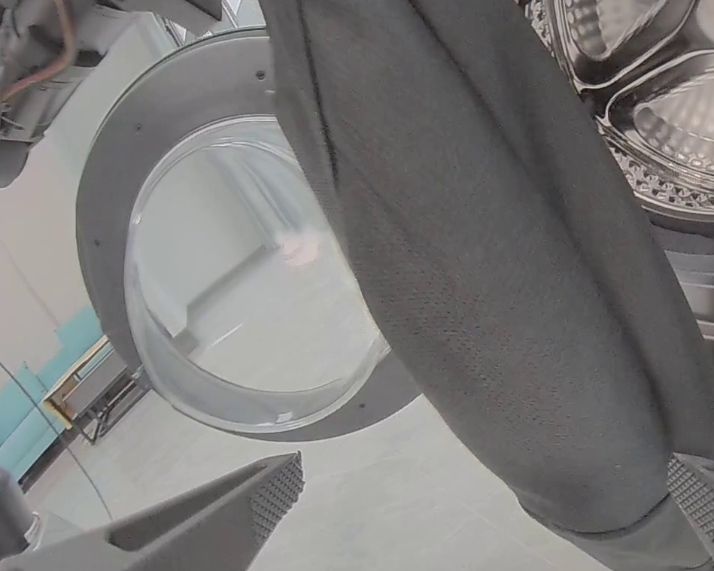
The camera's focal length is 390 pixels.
(1) Camera-to-spot at (x=263, y=86) range?
Solution: Around 32.8 centimetres.
(2) Report the point-to-point distance between the spot at (x=263, y=86) and the spot at (x=152, y=408).
Solution: Around 224.0 centimetres.
(3) The spot at (x=152, y=408) — depth?
Solution: Around 211.2 centimetres.
(4) What's the depth of the spot at (x=703, y=7) in this frame?
Solution: Around 26.0 centimetres.
(5) Compute the depth of the spot at (x=123, y=177) in camera coordinates.
Solution: Around 36.5 centimetres.
(6) Depth to the spot at (x=678, y=217), please.
Solution: Around 27.5 centimetres.
